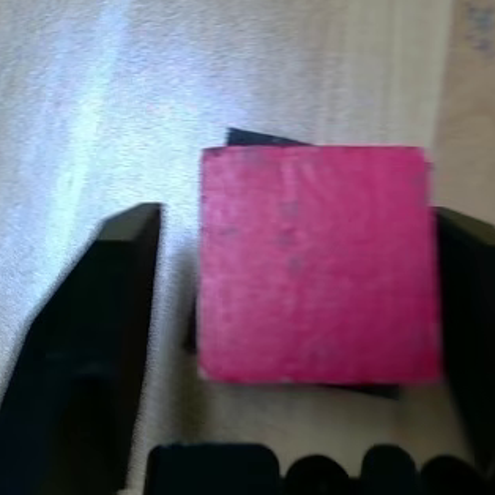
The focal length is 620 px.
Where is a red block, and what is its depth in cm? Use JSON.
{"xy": [319, 292], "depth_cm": 11.1}
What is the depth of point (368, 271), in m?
0.11
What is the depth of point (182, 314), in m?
0.15
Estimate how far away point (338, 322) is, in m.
0.11
